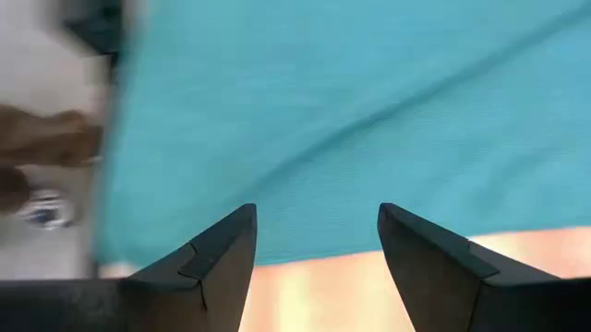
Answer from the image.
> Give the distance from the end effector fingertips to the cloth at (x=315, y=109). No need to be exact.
about 14 centimetres
